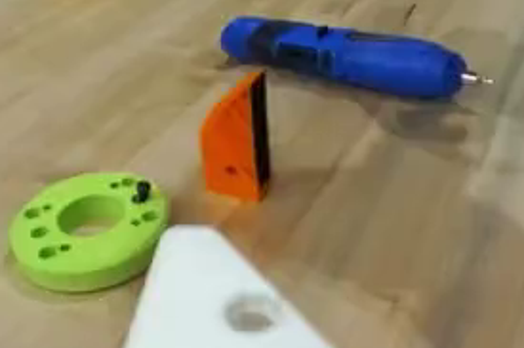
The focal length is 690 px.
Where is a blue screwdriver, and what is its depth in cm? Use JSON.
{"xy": [343, 56], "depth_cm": 54.2}
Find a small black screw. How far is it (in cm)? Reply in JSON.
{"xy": [141, 187], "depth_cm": 41.0}
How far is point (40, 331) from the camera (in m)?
0.355
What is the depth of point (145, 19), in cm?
67.0
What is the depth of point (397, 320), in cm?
36.4
